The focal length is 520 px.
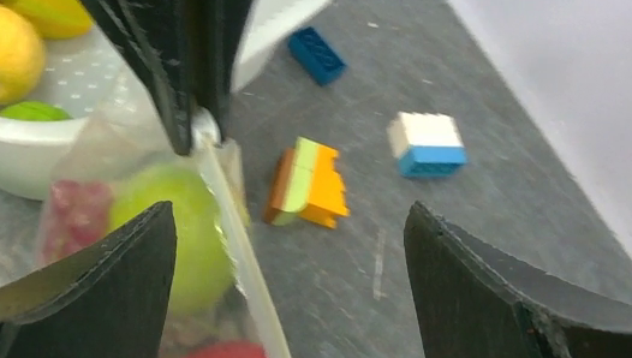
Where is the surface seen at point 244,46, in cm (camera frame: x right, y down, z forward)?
(-4.9, -9.1, 35.2)

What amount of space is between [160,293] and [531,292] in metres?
0.085

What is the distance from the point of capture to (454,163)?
541 mm

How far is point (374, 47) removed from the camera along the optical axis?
2.037ft

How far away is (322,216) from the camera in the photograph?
0.470 meters

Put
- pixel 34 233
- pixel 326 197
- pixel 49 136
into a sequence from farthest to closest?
pixel 326 197
pixel 34 233
pixel 49 136

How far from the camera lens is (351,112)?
1.839 feet

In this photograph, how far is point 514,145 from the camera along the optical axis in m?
0.633

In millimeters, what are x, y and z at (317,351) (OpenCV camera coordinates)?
(1, 139, 429)

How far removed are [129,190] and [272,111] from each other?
0.930 feet

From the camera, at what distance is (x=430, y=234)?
12.2cm

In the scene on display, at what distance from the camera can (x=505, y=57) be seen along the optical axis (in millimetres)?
698

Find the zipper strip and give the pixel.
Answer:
(251, 258)

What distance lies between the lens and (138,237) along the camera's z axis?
0.111 meters

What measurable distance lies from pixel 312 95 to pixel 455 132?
17.7 centimetres

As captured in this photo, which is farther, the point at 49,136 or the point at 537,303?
the point at 49,136

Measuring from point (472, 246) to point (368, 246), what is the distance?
385 millimetres
